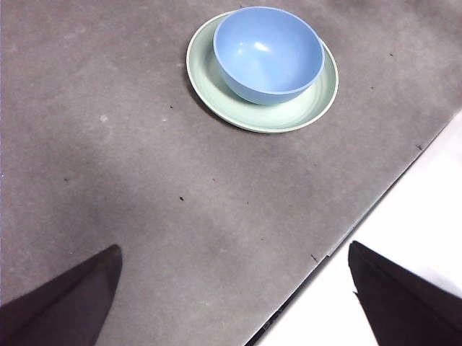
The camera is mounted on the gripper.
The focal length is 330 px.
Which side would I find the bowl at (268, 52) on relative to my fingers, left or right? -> right
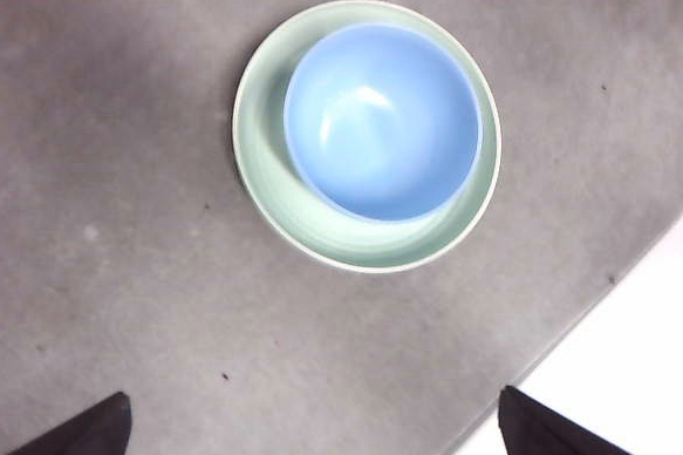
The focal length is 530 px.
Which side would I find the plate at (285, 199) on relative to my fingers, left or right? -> left
